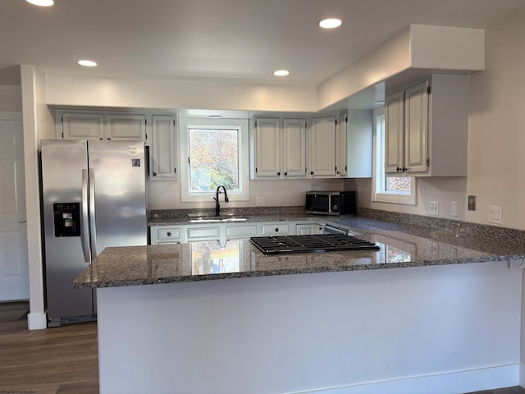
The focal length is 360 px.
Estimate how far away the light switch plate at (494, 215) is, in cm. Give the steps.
Endpoints: (494, 205), (494, 224)
Actual size ≈ 12.7 cm
Size in pixels = 224 - 205 = 19 px
Depth = focal length × actual size / size in pixels = 360 × 12.7 / 19 = 240.6 cm
